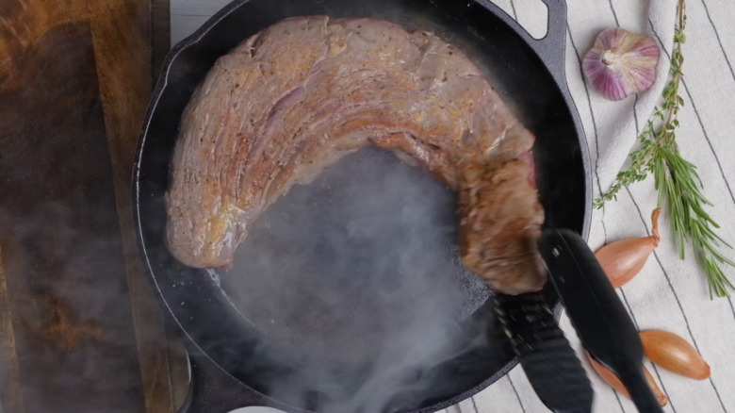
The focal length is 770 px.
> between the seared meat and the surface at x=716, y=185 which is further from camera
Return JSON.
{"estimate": "surface at x=716, y=185"}
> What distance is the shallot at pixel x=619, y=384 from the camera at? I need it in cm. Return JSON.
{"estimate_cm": 57.2}
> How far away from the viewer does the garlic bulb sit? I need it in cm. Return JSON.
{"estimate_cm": 53.4}
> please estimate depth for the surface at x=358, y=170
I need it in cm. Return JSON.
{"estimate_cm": 53.0}
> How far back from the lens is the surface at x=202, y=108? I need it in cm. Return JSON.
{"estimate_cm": 47.7}
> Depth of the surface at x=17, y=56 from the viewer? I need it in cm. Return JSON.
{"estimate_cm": 47.3}
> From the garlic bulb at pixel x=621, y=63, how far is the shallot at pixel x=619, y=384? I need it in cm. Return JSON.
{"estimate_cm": 23.4}
